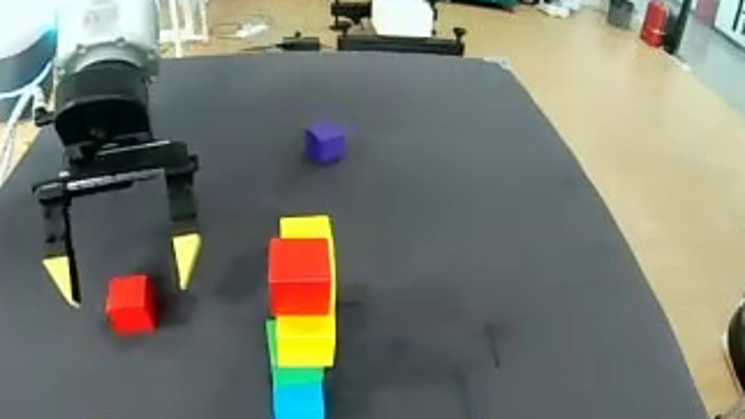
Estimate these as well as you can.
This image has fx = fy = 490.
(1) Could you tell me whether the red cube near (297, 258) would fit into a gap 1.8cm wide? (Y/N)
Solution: N
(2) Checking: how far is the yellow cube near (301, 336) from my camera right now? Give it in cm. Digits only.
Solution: 25.4
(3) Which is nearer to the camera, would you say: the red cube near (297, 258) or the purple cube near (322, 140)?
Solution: red cube
